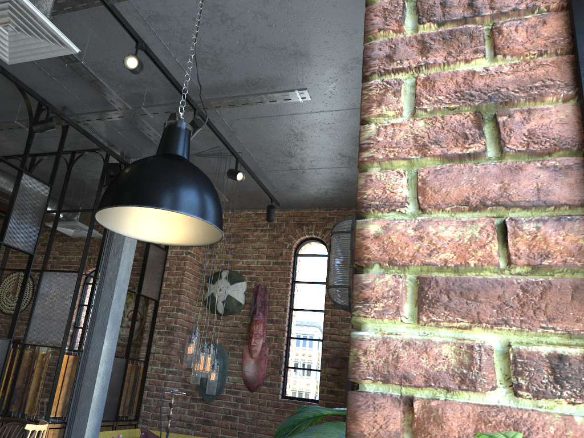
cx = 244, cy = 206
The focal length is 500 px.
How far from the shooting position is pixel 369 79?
2.25 feet

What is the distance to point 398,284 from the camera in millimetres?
564

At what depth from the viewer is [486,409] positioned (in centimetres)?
49

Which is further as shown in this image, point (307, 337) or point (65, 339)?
point (307, 337)

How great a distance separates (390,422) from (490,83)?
41 cm

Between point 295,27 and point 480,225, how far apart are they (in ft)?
8.70

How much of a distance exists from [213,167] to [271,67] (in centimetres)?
185

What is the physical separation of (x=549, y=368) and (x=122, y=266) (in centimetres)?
450

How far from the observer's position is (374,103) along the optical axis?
0.66 metres

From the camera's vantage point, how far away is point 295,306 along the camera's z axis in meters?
5.63

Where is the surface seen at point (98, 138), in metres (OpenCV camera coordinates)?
(-1.37, -0.64, 4.73)

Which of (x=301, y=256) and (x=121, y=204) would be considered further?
(x=301, y=256)

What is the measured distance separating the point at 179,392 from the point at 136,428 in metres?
1.73

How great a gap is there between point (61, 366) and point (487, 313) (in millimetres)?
4340

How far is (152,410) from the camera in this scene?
5.29 meters

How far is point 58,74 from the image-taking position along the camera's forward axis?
3.77m

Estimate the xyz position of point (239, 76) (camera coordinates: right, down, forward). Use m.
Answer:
(-0.03, -0.91, 3.51)

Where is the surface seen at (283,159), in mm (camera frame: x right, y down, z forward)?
(368, -436, 4700)

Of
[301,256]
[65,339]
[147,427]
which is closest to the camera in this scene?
[65,339]

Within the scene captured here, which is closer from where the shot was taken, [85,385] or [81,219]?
[85,385]

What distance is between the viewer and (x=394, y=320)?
1.82 ft

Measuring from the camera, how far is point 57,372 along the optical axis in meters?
4.22

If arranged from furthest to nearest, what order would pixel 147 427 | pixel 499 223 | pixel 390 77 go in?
1. pixel 147 427
2. pixel 390 77
3. pixel 499 223
